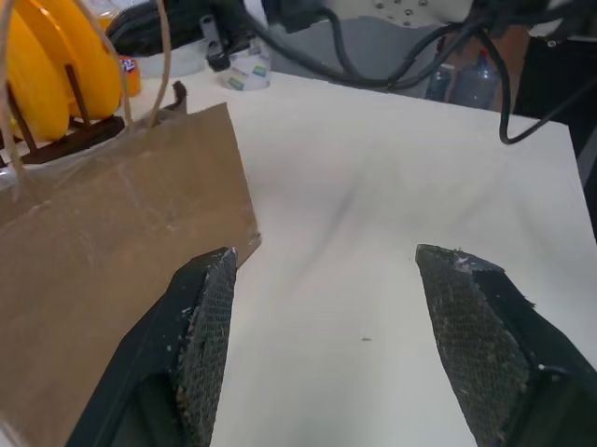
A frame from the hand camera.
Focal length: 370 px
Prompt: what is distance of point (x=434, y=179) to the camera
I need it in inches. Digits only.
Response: 16.6

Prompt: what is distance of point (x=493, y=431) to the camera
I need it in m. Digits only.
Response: 0.067

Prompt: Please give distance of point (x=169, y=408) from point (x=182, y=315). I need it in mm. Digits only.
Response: 15

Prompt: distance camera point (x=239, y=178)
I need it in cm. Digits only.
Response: 27.8

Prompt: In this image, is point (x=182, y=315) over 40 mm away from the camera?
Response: yes

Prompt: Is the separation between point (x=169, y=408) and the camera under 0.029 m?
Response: no

